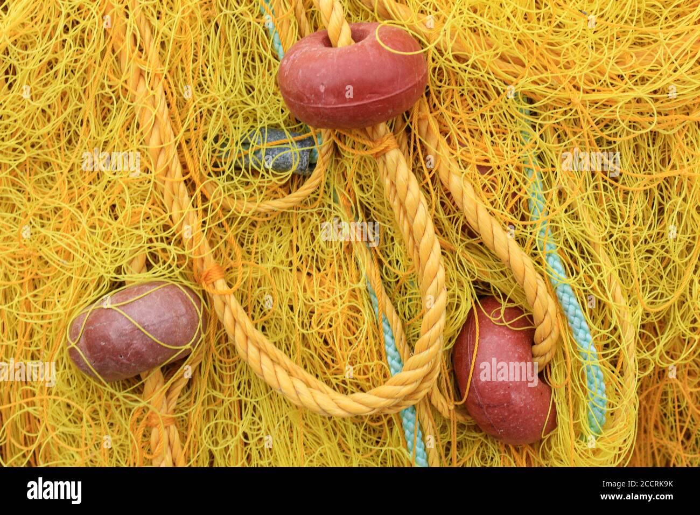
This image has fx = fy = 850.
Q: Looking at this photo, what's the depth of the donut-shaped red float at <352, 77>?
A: The donut-shaped red float at <352, 77> sits about 64.8 cm away.
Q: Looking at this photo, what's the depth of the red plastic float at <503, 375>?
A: The red plastic float at <503, 375> sits about 70.6 cm away.
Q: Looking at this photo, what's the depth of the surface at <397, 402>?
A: The surface at <397, 402> sits about 69.5 cm away.
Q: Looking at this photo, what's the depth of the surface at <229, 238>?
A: The surface at <229, 238> sits about 73.8 cm away.
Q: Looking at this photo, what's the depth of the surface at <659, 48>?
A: The surface at <659, 48> sits about 70.9 cm away.
